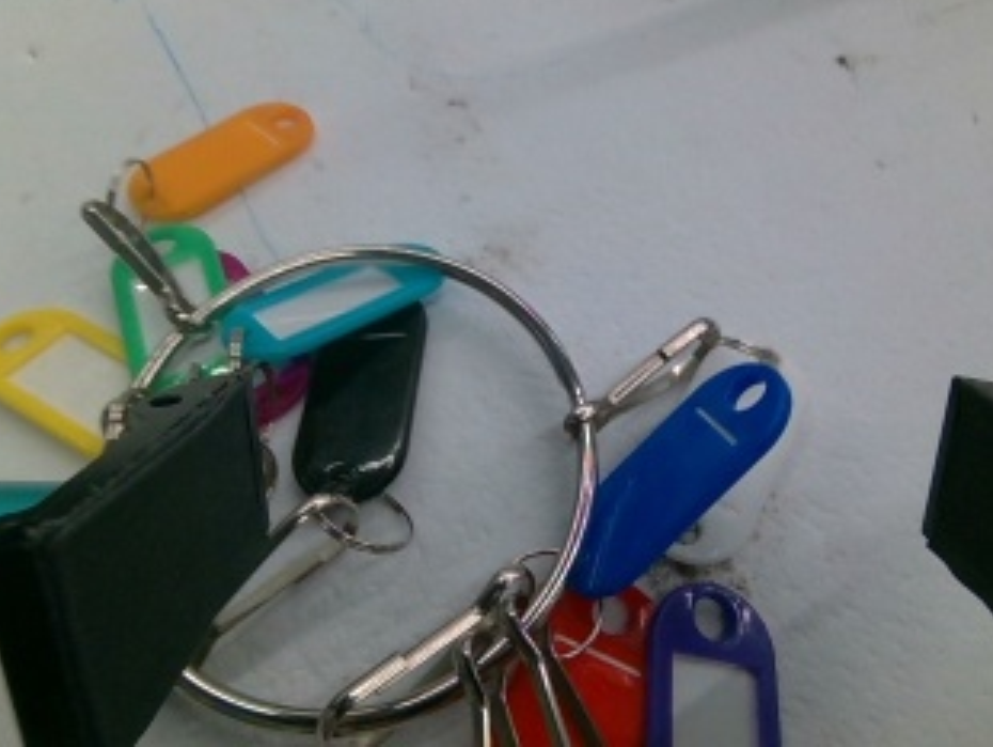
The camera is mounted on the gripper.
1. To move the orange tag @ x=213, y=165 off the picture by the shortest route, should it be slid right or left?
left
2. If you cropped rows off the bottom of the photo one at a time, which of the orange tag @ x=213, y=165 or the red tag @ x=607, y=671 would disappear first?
the red tag
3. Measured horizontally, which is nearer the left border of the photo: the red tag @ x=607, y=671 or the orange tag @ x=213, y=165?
the orange tag
